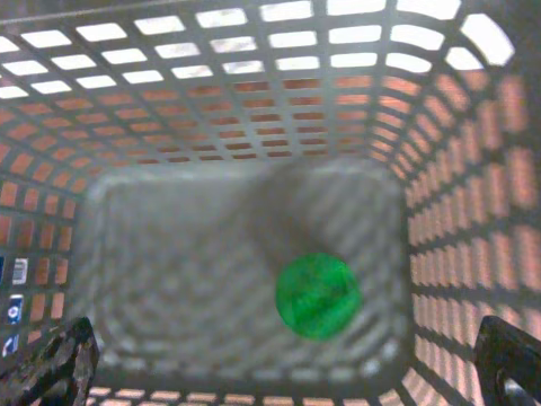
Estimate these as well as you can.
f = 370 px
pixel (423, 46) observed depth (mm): 200
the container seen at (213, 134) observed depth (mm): 335
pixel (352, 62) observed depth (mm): 232
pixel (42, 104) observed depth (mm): 290
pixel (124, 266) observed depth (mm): 409
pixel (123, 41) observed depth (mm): 217
